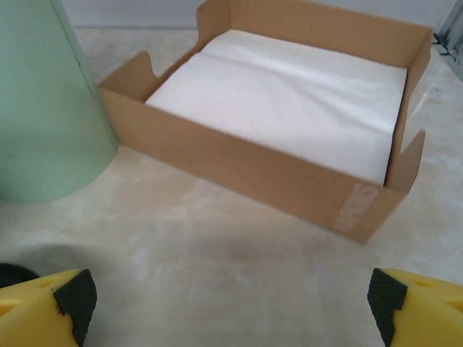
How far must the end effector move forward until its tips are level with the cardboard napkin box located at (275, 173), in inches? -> About 3.5 in
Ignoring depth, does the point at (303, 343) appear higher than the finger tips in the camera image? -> No
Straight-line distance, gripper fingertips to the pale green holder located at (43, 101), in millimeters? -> About 150 mm
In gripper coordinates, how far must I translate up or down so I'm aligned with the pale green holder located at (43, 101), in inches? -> 1.6 in up
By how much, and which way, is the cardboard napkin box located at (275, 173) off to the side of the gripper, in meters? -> 0.026 m right
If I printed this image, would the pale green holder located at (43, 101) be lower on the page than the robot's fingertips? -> No
